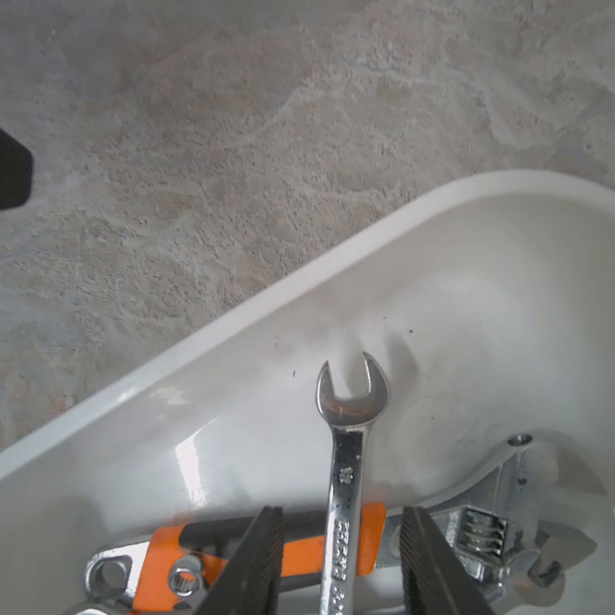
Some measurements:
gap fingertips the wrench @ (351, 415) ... 1.7 inches
